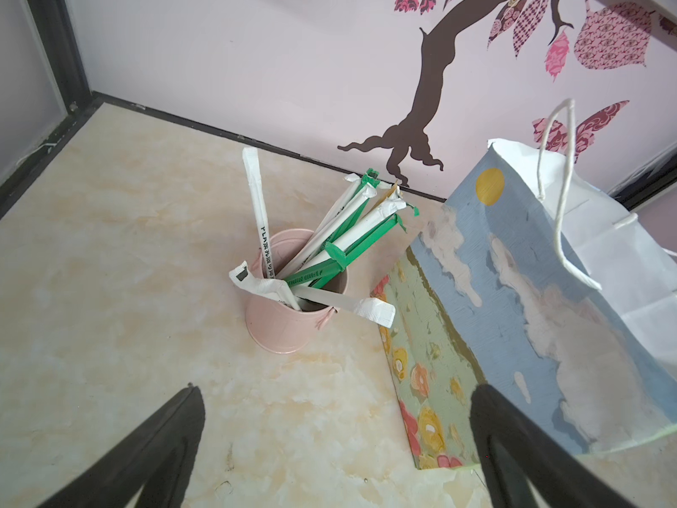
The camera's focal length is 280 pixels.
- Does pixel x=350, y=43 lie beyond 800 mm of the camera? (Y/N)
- N.
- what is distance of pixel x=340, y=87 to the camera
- About 50.5 cm.
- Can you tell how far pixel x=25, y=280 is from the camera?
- Approximately 29.3 cm.
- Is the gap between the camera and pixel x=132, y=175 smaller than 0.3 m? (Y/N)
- N.
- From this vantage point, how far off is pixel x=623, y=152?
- 66.4 cm or so.
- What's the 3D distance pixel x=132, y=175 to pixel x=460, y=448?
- They're about 51.6 cm apart.
